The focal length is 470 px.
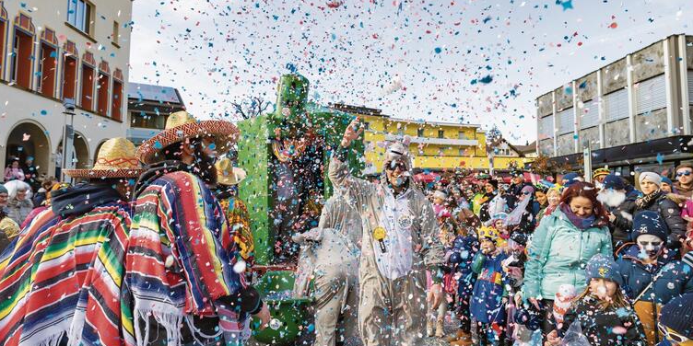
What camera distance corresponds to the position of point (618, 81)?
72.0 feet

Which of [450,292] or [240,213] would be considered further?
[450,292]

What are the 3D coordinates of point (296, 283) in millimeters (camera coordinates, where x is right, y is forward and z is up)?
(-577, 5617, -1305)

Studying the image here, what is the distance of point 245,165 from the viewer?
710 centimetres

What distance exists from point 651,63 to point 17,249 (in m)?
23.8

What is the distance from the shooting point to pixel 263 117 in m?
6.79

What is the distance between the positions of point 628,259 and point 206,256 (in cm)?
330

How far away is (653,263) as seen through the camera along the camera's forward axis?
3.54 metres

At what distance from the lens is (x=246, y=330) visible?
8.01 ft

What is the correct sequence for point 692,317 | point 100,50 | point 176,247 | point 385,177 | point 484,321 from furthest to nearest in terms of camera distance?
point 100,50 > point 484,321 > point 385,177 > point 692,317 > point 176,247

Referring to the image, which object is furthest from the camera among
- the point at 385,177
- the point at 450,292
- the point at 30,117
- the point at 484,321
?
the point at 30,117

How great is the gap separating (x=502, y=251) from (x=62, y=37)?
58.0 ft

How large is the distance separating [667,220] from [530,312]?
68.7 inches

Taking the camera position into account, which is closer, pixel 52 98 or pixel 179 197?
pixel 179 197

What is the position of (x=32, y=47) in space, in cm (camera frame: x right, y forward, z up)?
(-1012, 1577, 409)

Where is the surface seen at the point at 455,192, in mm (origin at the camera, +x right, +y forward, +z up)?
(2215, 9329, -396)

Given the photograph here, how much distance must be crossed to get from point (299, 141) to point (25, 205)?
14.8 ft

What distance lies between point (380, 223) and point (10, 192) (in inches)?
255

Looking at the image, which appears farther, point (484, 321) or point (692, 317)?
point (484, 321)

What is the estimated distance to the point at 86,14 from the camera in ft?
63.1

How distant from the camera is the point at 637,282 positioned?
350 cm

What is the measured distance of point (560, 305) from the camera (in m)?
3.47

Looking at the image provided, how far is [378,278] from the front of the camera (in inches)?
149
